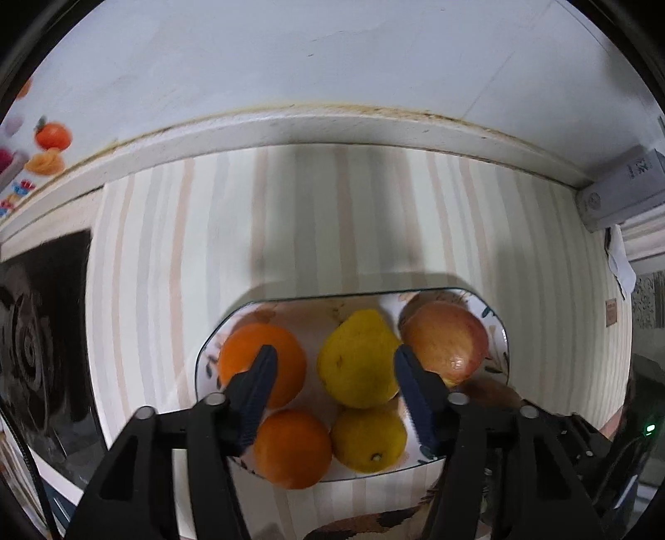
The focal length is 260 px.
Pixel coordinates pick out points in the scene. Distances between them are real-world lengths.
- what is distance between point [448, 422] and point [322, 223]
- approximately 19.7 centimeters
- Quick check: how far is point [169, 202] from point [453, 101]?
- approximately 30.6 centimeters
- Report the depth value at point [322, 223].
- approximately 22.8 centimeters
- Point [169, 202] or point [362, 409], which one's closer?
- point [362, 409]
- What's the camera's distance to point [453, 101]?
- approximately 18.4 centimeters
